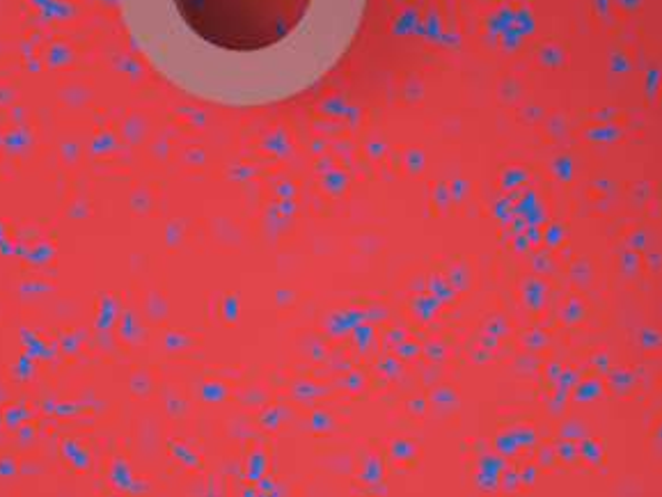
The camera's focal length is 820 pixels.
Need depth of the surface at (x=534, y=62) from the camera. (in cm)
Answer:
approx. 20.8 cm
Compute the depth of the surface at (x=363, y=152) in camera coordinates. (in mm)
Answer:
approx. 210 mm
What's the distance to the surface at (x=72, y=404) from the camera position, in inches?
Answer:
approx. 8.6 in
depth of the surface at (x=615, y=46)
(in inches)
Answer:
approx. 8.2 in
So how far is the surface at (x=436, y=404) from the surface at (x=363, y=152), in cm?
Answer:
approx. 7.2 cm
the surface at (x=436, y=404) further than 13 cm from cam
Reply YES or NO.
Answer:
YES
